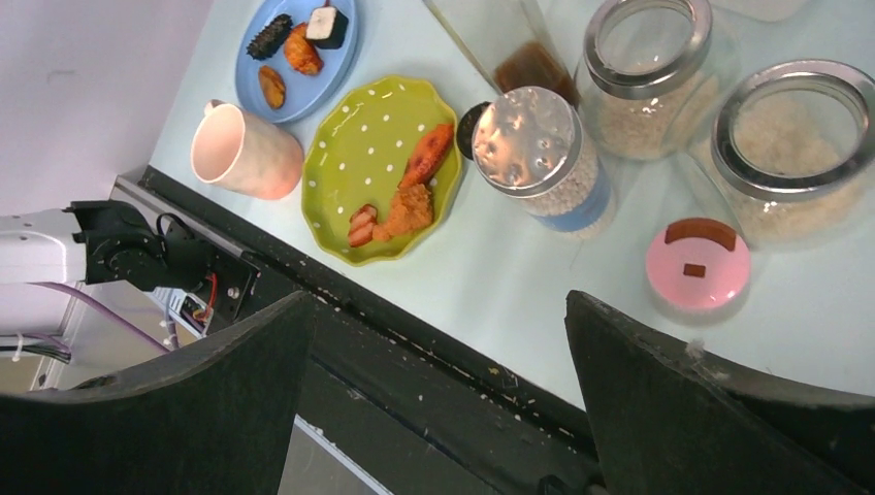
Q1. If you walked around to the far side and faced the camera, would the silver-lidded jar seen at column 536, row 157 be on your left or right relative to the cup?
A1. left

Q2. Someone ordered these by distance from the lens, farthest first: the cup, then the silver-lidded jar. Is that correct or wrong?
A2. correct

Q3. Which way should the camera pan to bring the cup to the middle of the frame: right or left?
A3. left

